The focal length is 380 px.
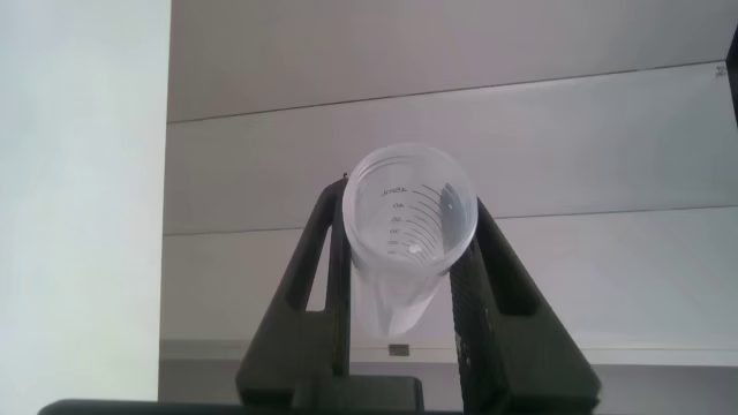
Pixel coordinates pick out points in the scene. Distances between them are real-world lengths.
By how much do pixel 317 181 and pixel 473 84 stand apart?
1.847 feet

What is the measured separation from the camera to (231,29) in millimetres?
1130

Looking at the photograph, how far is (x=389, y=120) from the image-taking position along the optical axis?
1176 millimetres

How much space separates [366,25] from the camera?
1.082 metres

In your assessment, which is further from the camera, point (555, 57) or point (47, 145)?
point (555, 57)

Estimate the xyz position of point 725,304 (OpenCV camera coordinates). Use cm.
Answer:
(76.2, 19.7, 78.5)

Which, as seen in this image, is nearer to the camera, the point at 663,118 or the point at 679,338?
the point at 679,338

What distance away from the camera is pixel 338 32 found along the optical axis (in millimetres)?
1100

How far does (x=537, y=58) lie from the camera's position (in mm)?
1073

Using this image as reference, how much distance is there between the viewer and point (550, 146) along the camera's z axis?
3.589ft

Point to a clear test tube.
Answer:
[406, 236]

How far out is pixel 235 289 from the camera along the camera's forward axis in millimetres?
1000

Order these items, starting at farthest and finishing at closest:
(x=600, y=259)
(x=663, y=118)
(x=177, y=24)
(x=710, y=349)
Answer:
1. (x=177, y=24)
2. (x=663, y=118)
3. (x=600, y=259)
4. (x=710, y=349)

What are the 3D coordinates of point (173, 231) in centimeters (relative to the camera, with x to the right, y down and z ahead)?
(-64.5, 6.5, 124.9)

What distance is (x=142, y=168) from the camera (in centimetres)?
34.6

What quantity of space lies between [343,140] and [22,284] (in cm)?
100.0

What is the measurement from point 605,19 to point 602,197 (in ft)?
1.593

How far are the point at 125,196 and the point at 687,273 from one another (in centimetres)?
111.2
